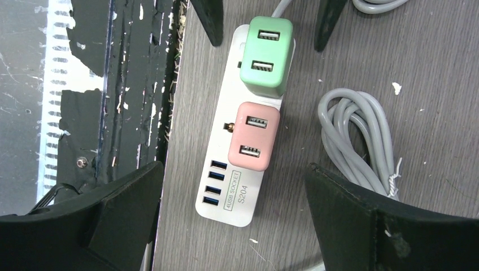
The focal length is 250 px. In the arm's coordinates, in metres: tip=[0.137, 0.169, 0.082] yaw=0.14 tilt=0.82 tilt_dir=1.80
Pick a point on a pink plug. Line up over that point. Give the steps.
Pink plug: at (254, 135)
Where the gripper would land: (231, 168)
Offset right in the picture ≈ 0.014 m
Offset up in the picture ≈ 0.020 m
Picture right, in the arm's axes = (cos(yaw), sin(yaw)) = (cos(0.14), sin(0.14)) = (0.990, 0.140)
Picture up, in the arm's axes = (-sin(yaw), cos(yaw)) = (-0.140, 0.990)
Move = offset right * picture right + offset up * picture up = 0.014 * (0.990, 0.140) + 0.020 * (-0.140, 0.990) = (0.011, 0.022) m
New position = tip + move = (0.137, 0.169) + (0.011, 0.022) = (0.148, 0.191) m
Length of the move = sqrt(0.011^2 + 0.022^2) = 0.025 m
Lined up before moving (within 0.02 m)? 0.025 >= 0.02, so no
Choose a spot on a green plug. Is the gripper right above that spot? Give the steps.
Green plug: at (265, 53)
Where the gripper would land: (231, 168)
Offset right in the picture ≈ 0.021 m
Offset up in the picture ≈ 0.067 m
Picture right, in the arm's axes = (cos(yaw), sin(yaw)) = (cos(0.14), sin(0.14)) = (0.990, 0.140)
Picture up, in the arm's axes = (-sin(yaw), cos(yaw)) = (-0.140, 0.990)
Move = offset right * picture right + offset up * picture up = 0.021 * (0.990, 0.140) + 0.067 * (-0.140, 0.990) = (0.011, 0.069) m
New position = tip + move = (0.137, 0.169) + (0.011, 0.069) = (0.148, 0.238) m
Length of the move = sqrt(0.011^2 + 0.069^2) = 0.070 m
Lined up (within 0.02 m)? 0.070 >= 0.02, so no
